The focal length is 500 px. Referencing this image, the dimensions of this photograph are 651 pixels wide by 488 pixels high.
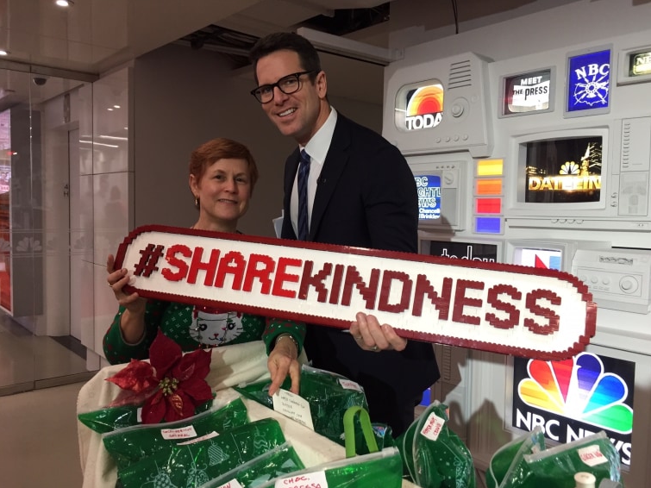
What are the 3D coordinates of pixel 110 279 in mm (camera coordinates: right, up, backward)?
(-554, -92, -1292)

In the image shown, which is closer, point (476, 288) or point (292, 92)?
point (476, 288)

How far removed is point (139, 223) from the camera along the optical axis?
426cm

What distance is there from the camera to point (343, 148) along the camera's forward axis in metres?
1.45

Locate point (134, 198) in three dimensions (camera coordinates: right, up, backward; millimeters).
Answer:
(-1610, 381, -4209)

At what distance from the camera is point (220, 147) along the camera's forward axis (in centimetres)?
151

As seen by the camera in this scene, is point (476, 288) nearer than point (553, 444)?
Yes

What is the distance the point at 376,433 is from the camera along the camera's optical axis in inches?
37.1

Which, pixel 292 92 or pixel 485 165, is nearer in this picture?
pixel 292 92

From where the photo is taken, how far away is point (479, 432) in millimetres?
2617

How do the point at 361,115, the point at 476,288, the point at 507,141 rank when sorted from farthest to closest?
the point at 361,115 > the point at 507,141 > the point at 476,288

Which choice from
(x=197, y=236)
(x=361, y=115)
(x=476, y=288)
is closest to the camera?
(x=476, y=288)

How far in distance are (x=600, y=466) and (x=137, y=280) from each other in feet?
3.59

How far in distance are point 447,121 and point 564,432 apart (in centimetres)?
163

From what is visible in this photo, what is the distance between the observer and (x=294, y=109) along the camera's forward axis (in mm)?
1412

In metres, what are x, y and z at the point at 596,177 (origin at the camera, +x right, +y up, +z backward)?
(1.20, 0.30, -2.21)

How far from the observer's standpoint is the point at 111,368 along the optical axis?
1.05 meters

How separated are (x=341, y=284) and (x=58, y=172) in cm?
433

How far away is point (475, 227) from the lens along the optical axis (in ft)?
8.57

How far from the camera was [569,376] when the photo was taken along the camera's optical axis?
2.30 meters

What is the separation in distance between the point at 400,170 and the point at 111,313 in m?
3.72

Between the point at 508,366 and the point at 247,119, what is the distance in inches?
136

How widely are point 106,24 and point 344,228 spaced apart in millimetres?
2794
